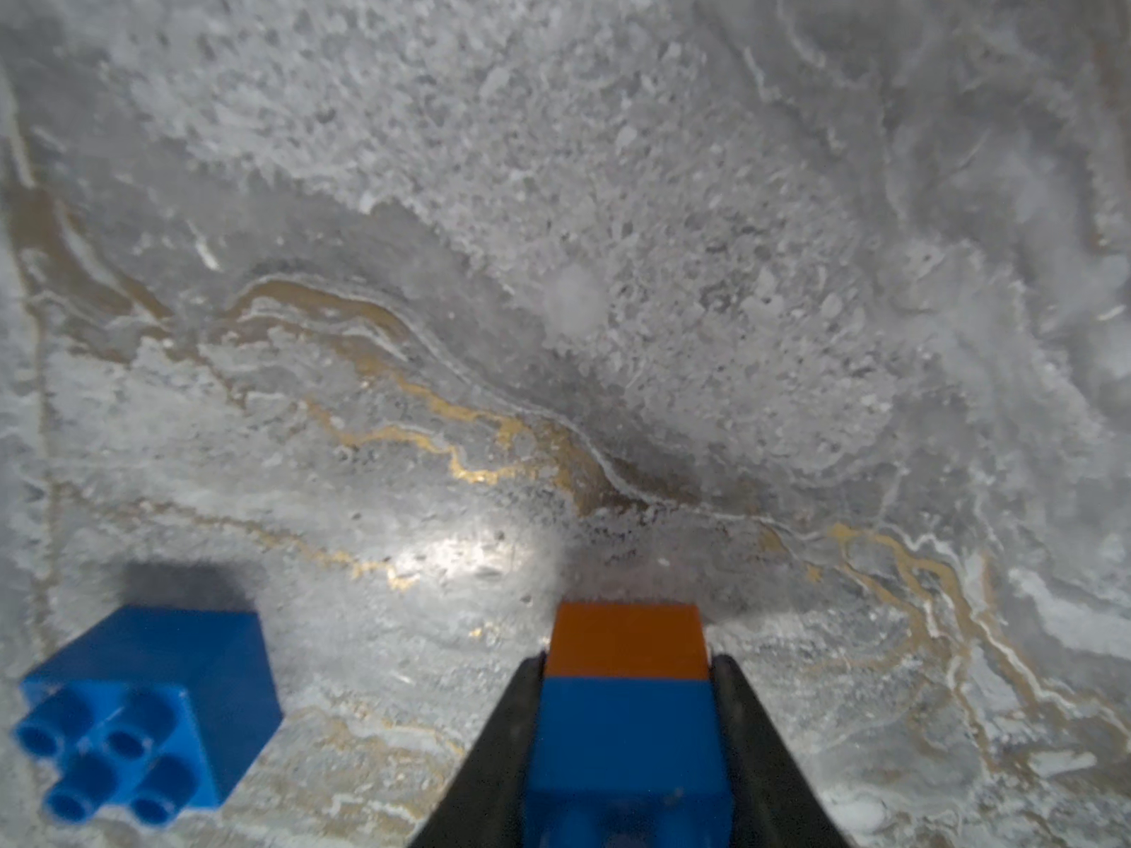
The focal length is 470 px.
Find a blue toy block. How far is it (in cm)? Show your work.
Location: (625, 761)
Endpoints: (529, 762), (724, 762)
Span in the image = 724 - 529 = 195 px
Real span ~ 2.9 cm
Distance = focal length * real span / span in the image = 470 * 2.9 / 195 = 7.0 cm
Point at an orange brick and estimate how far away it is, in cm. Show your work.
Location: (611, 640)
Endpoints: (551, 639), (704, 642)
Span in the image = sqrt((704 - 551)**2 + (642 - 639)**2) = 153 px
Real span ~ 2.9 cm
Distance = focal length * real span / span in the image = 470 * 2.9 / 153 = 8.9 cm
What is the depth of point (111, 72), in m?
0.070
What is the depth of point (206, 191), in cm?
7.5
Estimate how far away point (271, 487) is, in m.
0.091
